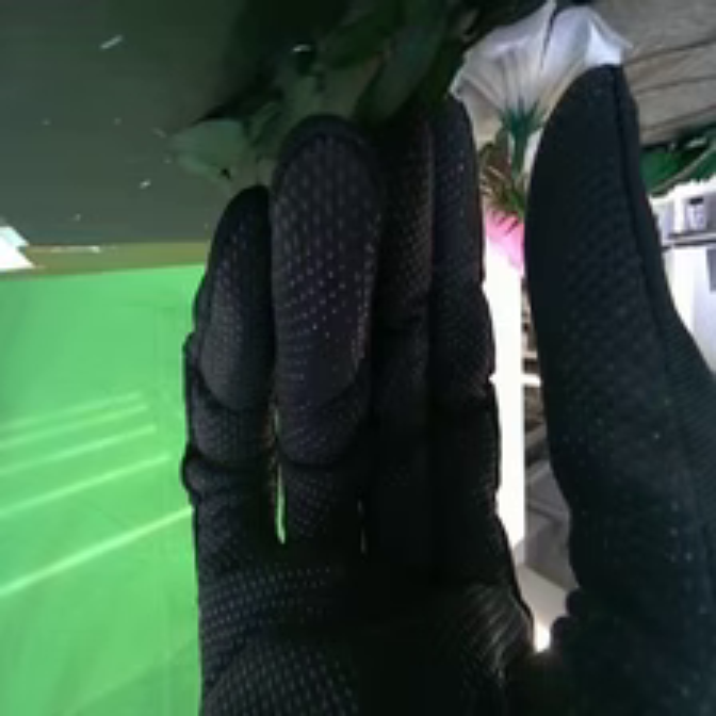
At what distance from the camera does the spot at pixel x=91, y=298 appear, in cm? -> 98.3 centimetres
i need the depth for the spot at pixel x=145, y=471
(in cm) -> 105.6 centimetres
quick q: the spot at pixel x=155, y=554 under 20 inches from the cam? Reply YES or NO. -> NO
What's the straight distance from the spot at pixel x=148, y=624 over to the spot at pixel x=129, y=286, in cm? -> 56.9 centimetres
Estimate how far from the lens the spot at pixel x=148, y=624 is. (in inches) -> 42.2 inches
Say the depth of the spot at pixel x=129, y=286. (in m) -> 1.029 metres
